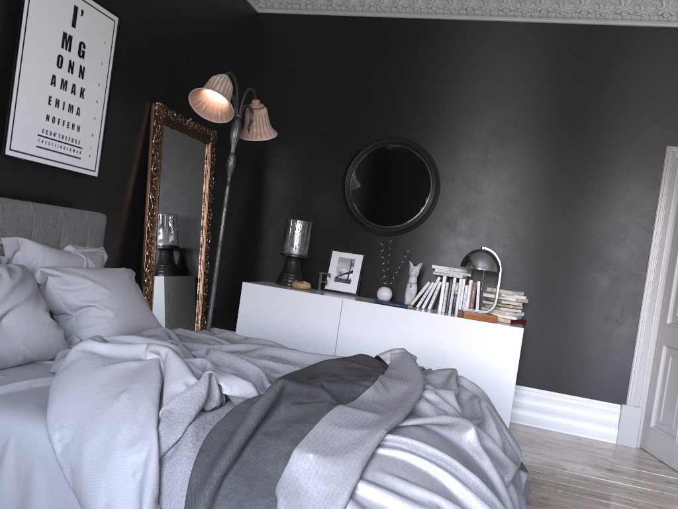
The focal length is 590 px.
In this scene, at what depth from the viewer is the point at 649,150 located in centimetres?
495

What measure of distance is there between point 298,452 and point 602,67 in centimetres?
468

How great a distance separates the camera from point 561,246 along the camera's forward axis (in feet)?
16.8

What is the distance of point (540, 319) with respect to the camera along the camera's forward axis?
515 cm

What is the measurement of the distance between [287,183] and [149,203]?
66.3 inches

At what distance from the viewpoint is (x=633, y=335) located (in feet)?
16.3

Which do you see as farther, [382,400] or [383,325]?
[383,325]

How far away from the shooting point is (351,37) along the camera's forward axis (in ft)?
18.5

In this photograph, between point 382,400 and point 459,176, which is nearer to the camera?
point 382,400

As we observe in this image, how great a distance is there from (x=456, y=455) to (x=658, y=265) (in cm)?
367

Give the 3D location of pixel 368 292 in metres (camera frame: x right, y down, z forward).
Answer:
(0.28, 0.25, 5.56)

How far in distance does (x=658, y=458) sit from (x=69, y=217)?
184 inches

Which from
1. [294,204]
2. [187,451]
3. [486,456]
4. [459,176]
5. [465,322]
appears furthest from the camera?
[294,204]

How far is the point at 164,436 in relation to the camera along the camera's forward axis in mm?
1826

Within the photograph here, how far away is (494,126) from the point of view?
5278 millimetres

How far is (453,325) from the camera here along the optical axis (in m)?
4.70

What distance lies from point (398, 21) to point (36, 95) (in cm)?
344

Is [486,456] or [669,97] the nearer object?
[486,456]

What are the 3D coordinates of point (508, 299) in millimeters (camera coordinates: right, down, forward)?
(1400, 273, 4857)

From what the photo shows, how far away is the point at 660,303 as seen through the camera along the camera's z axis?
4906 millimetres

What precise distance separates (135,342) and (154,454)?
92 centimetres

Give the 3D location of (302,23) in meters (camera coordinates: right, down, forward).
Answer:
(-0.35, -2.38, 5.76)

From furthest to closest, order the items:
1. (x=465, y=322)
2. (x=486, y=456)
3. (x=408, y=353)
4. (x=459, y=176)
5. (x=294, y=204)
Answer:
(x=294, y=204), (x=459, y=176), (x=465, y=322), (x=408, y=353), (x=486, y=456)
